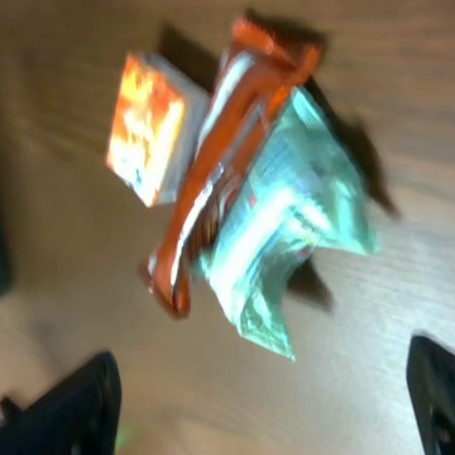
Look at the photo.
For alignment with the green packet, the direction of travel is right.
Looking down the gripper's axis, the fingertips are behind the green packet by 91 mm.
